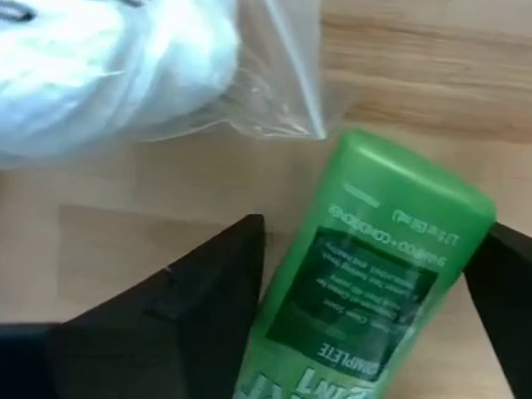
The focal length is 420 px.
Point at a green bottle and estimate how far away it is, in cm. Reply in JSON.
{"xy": [400, 220], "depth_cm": 7.7}
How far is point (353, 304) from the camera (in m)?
0.082
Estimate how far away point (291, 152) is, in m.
0.097
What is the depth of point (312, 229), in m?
0.081
